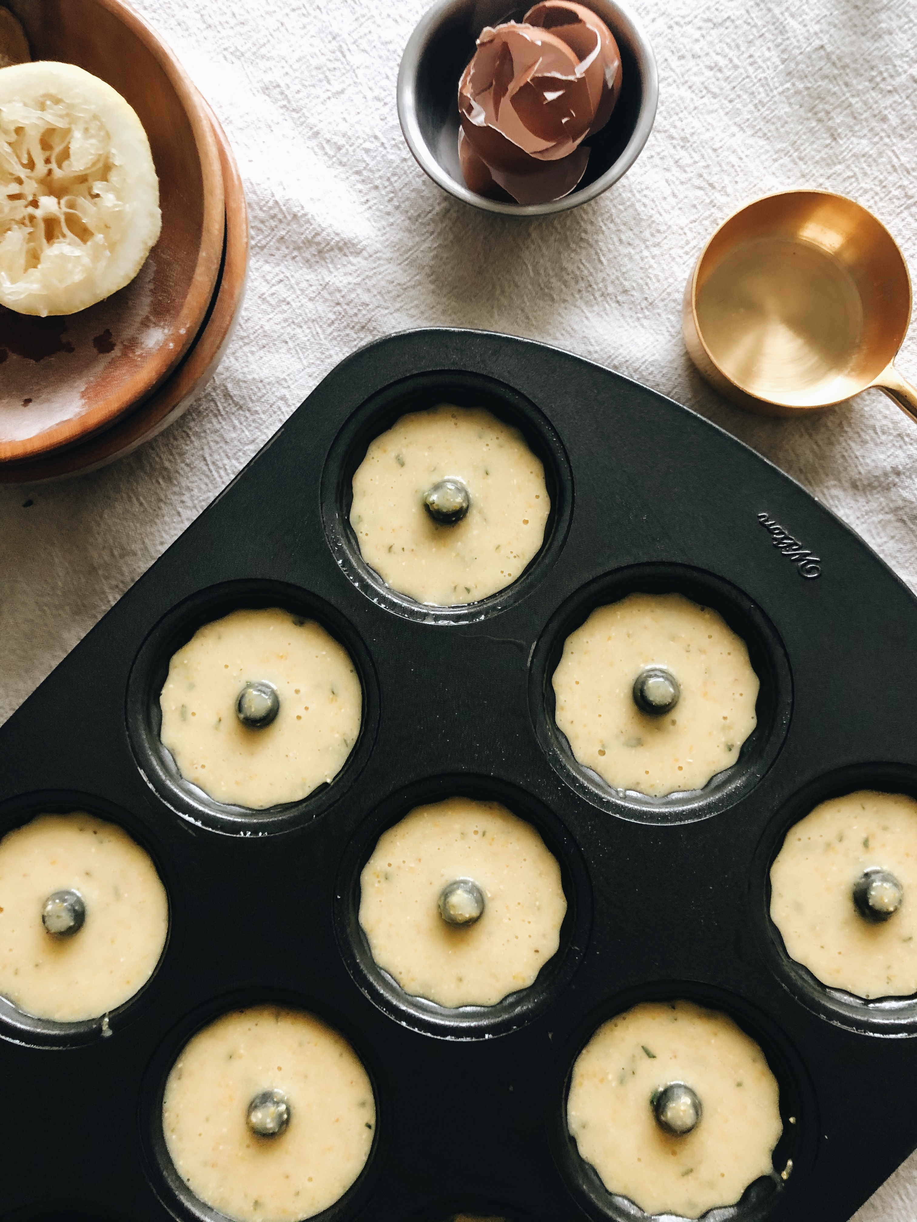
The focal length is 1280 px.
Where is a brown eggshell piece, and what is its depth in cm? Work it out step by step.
Position in the image: (523, 97)
Opposite edges: (512, 22), (532, 157)
Apparent size = √((532 - 512)² + (157 - 22)²) = 136 px
True size ≈ 3.3 cm
Distance = focal length · true size / apparent size = 1280 · 3.3 / 136 = 31.1 cm
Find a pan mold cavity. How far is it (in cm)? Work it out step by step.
Position in the image: (669, 699)
Opposite edges: (556, 611), (769, 765)
Apparent size = √((769 - 556)² + (765 - 611)²) = 263 px
True size ≈ 6.6 cm
Distance = focal length · true size / apparent size = 1280 · 6.6 / 263 = 32.1 cm
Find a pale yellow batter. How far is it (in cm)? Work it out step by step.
Position in the image: (633, 1121)
Opposite edges: (599, 1028), (746, 1187)
Apparent size = √((746 - 599)² + (1187 - 1028)²) = 217 px
True size ≈ 5.5 cm
Distance = focal length · true size / apparent size = 1280 · 5.5 / 217 = 32.4 cm
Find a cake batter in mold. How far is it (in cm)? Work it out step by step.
Position in the image: (462, 903)
Opposite edges: (426, 806), (499, 1001)
Apparent size = √((499 - 426)² + (1001 - 806)²) = 208 px
True size ≈ 5.4 cm
Distance = focal length · true size / apparent size = 1280 · 5.4 / 208 = 33.2 cm
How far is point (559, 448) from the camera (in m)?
0.32
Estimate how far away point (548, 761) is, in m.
0.32
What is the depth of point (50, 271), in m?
0.30
